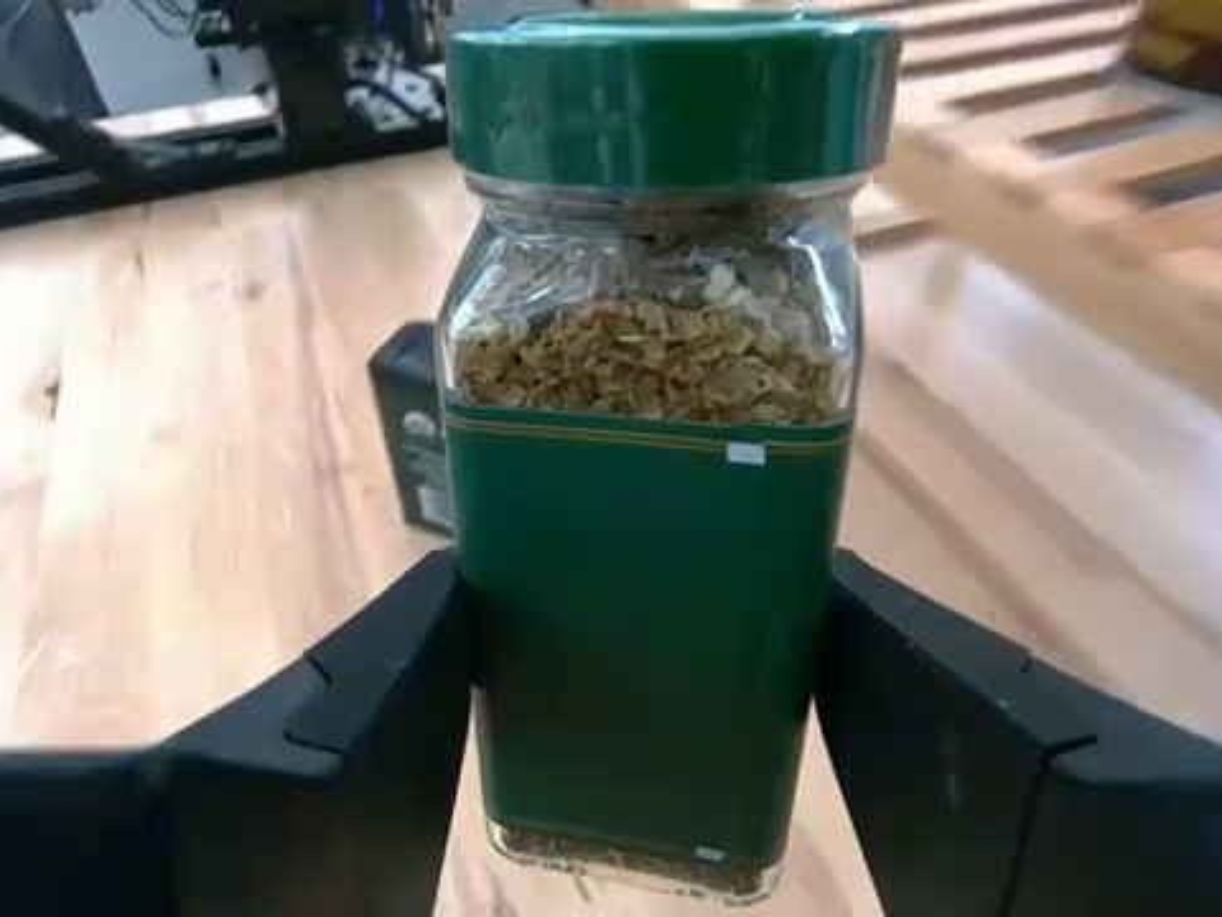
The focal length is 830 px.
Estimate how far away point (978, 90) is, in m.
0.22
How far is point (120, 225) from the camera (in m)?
0.56
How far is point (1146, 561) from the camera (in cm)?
31.5
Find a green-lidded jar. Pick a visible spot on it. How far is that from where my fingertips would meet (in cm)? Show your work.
Where the fingertips would meet: pixel (643, 597), depth ≈ 10.9 cm
Green-lidded jar: pixel (665, 136), depth ≈ 6.7 cm
Ahead = object depth - fingertip depth = 6.7 - 10.9 = -4.2 cm
Right of the fingertips ≈ -0.2 cm
Down from the fingertips ≈ -4.5 cm
Total distance = sqrt(ahead^2 + right^2 + down^2) = sqrt((-4.2)^2 + (-0.2)^2 + (-4.5)^2) = 6.2 cm
